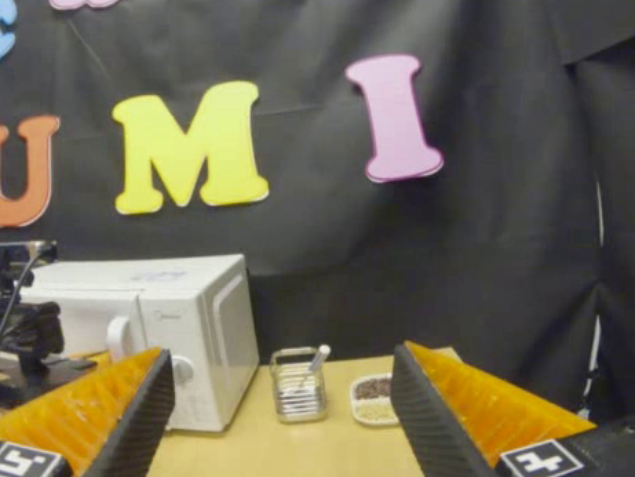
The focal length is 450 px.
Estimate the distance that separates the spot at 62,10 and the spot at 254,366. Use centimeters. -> 107.8cm
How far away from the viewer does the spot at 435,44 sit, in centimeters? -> 84.5cm
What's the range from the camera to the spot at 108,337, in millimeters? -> 496mm
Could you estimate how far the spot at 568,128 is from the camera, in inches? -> 33.1in
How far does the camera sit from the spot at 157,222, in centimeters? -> 91.8cm
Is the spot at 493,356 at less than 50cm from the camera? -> no
